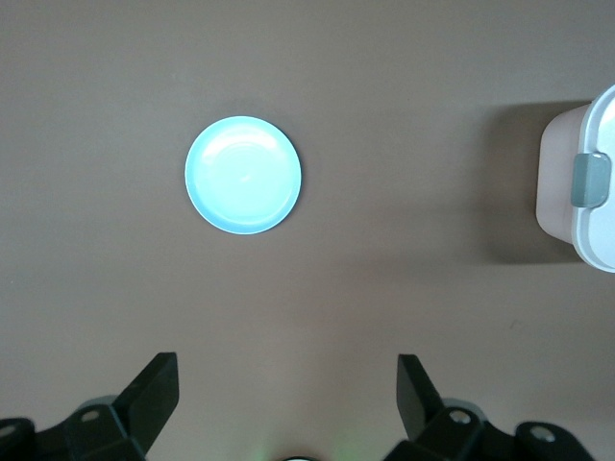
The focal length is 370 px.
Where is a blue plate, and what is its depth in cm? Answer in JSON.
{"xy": [242, 175], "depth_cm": 60.0}
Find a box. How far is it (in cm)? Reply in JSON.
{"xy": [588, 187], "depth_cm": 43.9}
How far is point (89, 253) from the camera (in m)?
0.640
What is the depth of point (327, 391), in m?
0.675
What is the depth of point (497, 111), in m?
0.573
